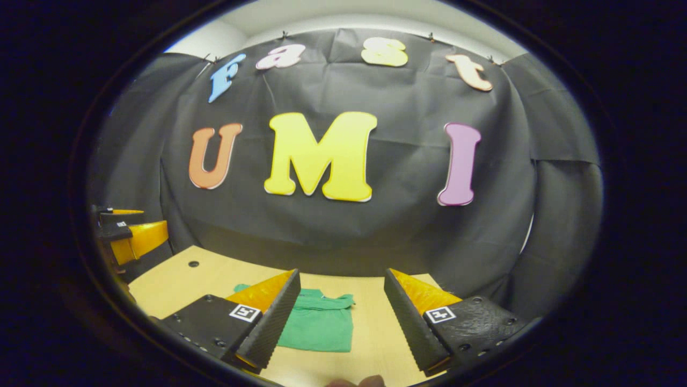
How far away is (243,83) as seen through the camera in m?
0.491

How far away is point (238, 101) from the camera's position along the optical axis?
1.646 feet

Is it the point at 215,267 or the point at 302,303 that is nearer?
the point at 302,303

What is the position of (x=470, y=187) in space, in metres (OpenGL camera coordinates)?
(0.434, 0.041, -0.474)

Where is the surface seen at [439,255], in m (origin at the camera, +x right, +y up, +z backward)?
(0.366, -0.248, -0.557)

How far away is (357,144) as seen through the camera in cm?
49.1

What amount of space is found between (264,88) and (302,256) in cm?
74.5

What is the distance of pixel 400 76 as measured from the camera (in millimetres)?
482

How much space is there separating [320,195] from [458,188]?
44.9 centimetres

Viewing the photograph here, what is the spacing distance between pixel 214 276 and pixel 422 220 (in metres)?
0.772

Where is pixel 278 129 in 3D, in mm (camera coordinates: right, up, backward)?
(-220, 260, -502)

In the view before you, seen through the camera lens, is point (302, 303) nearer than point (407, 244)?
Yes

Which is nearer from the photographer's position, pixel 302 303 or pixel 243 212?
pixel 302 303

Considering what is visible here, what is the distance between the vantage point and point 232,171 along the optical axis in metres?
0.516

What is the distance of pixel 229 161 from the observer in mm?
514

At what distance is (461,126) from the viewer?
1.467 ft

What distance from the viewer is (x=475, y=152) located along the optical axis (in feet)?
1.481

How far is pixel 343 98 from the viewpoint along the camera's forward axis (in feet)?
1.612

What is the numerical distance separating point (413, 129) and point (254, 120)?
55.8cm

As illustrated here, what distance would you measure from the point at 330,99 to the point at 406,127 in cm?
27.6

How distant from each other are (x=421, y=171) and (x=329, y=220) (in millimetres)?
328
